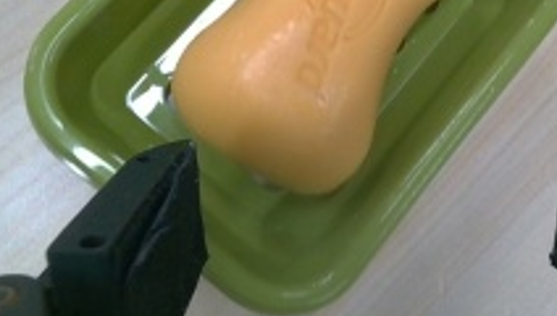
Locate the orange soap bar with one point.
332,11

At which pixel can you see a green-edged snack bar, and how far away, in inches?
Not in frame.

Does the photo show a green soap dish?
Yes.

